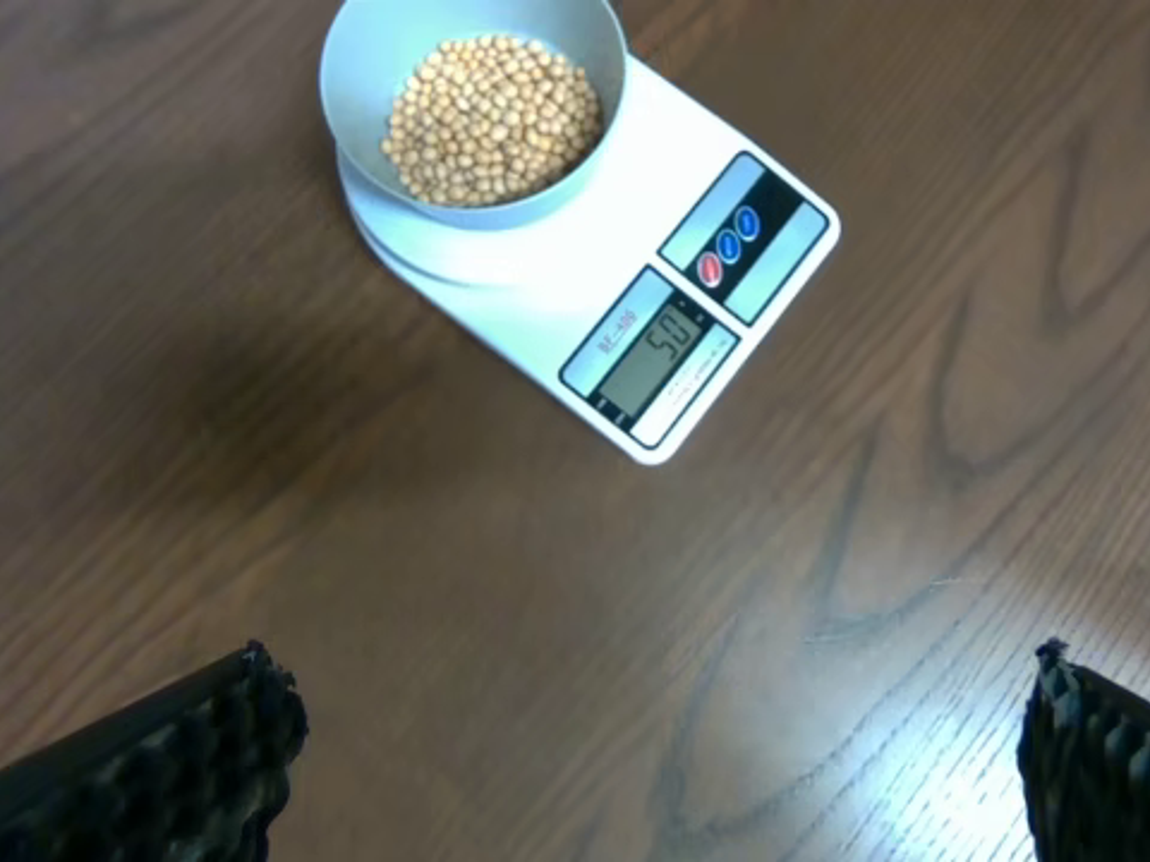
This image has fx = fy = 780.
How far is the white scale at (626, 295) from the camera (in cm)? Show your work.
Actual size ≈ 15.3 cm
Opposite edges: (481, 341), (677, 89)
Size in pixels = √((677 − 481)² + (341 − 89)²) = 319 px
Depth = focal length × actual size / size in pixels = 780 × 15.3 / 319 = 37.4 cm
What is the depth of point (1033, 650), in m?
0.36
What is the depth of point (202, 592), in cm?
34.7
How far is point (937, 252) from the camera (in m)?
0.39
